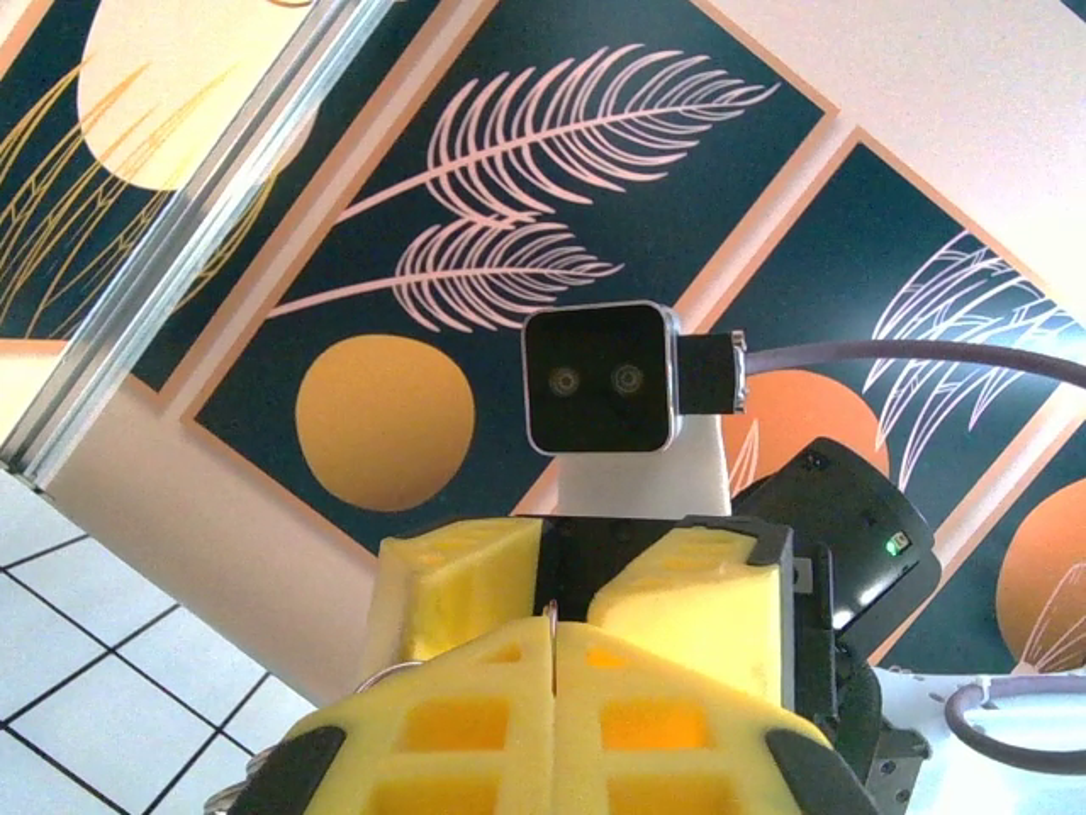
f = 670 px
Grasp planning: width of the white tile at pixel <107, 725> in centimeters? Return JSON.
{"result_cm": 9.3}
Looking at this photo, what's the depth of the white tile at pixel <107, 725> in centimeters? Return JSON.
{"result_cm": 44.5}
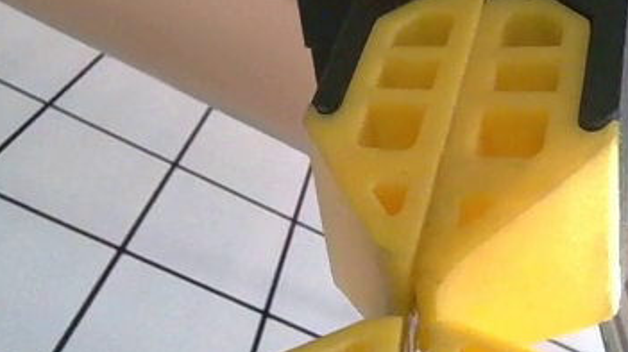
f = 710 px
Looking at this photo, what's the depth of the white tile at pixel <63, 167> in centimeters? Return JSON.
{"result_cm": 47.5}
